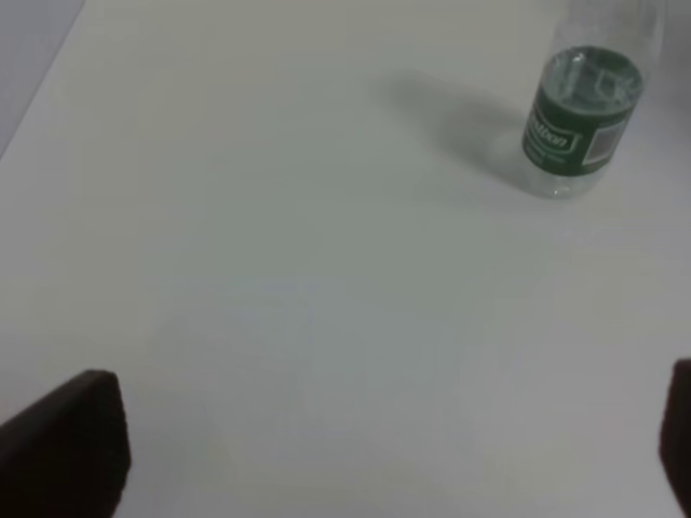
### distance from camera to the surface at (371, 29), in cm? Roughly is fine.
57 centimeters

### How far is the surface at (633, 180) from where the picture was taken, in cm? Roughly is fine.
47 centimeters

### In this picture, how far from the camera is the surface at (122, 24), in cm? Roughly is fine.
58 centimeters

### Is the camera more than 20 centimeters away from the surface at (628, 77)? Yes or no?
yes

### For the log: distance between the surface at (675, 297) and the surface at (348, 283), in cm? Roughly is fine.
21 centimeters

